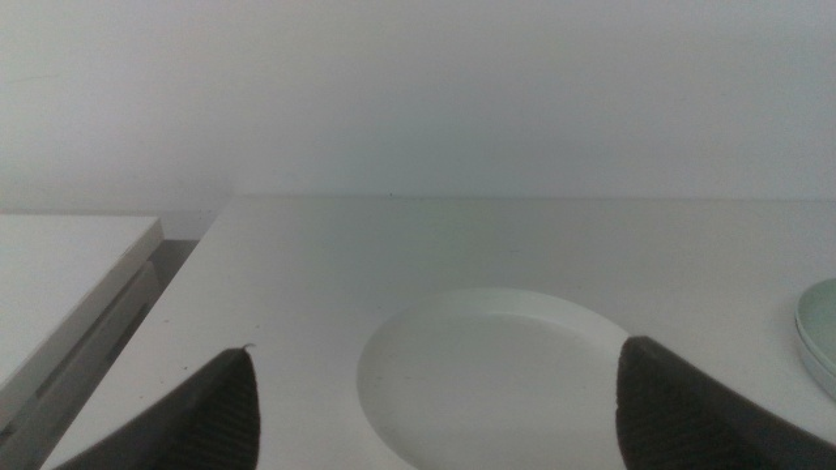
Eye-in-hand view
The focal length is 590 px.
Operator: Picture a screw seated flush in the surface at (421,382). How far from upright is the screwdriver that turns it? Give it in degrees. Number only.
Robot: 0
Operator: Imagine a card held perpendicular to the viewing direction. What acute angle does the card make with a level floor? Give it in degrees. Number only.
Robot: 63
